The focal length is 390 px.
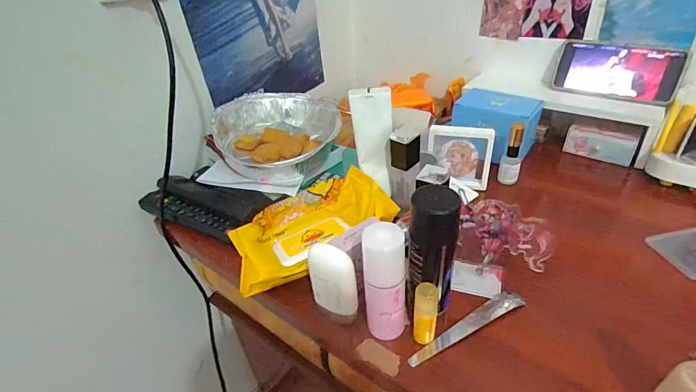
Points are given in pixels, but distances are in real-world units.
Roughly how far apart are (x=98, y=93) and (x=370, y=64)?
564mm

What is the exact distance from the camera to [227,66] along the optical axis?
2.070ft

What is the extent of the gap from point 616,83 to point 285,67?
55.7 centimetres

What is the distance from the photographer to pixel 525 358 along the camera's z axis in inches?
14.17

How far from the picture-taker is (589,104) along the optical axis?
635 mm

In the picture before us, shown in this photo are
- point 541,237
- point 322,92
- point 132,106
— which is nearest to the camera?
point 541,237

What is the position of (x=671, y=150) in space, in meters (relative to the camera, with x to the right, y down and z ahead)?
(0.492, -0.070, 0.585)

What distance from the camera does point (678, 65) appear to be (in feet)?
1.835

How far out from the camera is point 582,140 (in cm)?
61.3

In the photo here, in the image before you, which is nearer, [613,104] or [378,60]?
[613,104]

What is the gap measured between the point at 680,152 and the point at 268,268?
61.6 cm

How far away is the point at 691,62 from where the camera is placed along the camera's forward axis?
55.6 cm

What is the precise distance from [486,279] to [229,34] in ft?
1.715

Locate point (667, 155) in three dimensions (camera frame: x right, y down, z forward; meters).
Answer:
(0.471, -0.060, 0.569)

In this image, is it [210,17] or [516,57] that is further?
[516,57]

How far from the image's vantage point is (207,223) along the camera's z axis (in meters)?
0.541

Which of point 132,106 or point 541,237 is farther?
point 132,106

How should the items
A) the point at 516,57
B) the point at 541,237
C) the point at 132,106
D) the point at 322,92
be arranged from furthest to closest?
1. the point at 322,92
2. the point at 516,57
3. the point at 132,106
4. the point at 541,237

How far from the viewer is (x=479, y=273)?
1.414ft

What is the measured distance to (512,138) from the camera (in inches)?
21.31

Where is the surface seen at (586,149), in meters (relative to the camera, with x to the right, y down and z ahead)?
(0.380, -0.074, 0.614)

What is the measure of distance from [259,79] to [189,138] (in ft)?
0.557

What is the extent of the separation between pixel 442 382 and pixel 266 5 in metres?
0.619
